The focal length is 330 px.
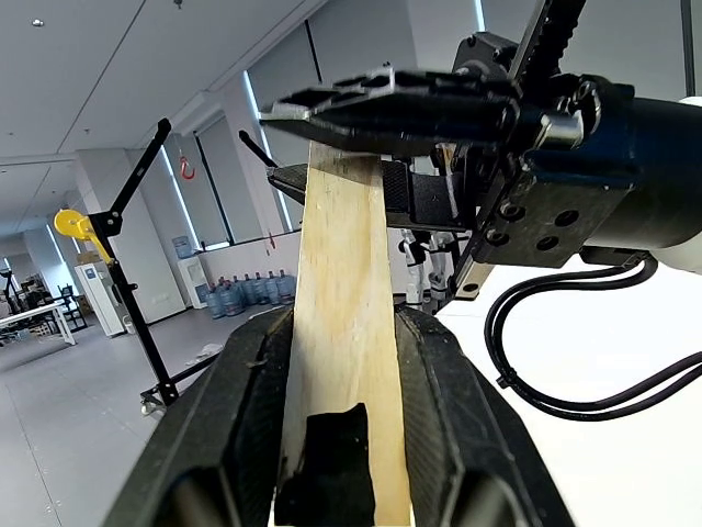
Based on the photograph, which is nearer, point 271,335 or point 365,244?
point 271,335

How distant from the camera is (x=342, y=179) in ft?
0.351

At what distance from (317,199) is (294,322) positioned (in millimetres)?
42

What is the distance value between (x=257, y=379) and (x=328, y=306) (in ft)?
0.101

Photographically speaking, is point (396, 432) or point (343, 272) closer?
point (396, 432)

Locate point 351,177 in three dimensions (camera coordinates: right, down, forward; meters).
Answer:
(0.000, -0.035, 0.105)

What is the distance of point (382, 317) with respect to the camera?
0.087 meters

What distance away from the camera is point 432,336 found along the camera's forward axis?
7.6 cm

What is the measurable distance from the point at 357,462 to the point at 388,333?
0.100ft

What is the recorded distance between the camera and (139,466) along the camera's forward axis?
0.061 m

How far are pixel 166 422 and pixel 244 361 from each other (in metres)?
0.017

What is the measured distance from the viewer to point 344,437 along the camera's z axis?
72 mm

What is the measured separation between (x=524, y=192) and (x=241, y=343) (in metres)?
0.093

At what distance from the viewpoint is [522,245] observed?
0.120m

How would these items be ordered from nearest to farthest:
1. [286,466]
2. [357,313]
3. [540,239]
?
1. [286,466]
2. [357,313]
3. [540,239]

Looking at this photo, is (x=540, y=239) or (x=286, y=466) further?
(x=540, y=239)

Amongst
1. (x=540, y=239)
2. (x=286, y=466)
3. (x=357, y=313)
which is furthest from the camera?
(x=540, y=239)

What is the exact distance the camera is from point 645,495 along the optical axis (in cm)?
32.0

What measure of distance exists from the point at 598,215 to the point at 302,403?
114mm

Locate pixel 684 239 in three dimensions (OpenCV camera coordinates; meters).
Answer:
(0.136, -0.019, 0.135)

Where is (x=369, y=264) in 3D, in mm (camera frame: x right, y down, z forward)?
(5, -7, 96)

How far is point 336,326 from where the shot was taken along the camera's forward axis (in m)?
0.088

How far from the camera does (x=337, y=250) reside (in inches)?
3.94
